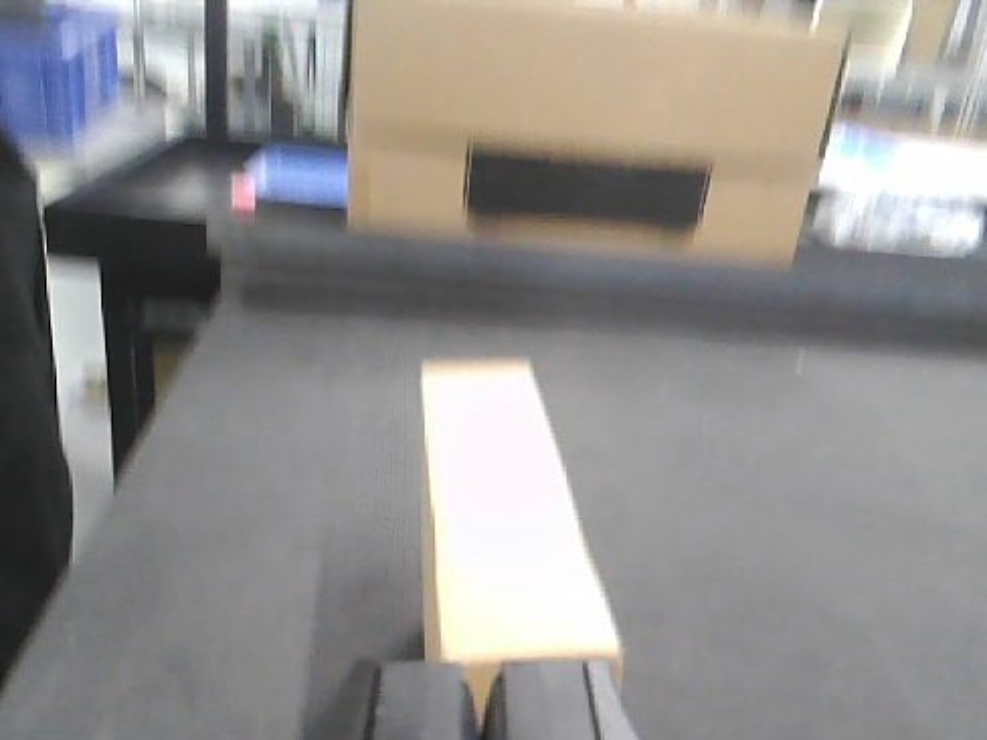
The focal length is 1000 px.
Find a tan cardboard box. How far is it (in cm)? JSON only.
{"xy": [721, 100], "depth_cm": 95.4}
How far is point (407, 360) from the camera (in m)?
0.89
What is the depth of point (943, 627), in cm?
59.8
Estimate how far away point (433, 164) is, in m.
0.96
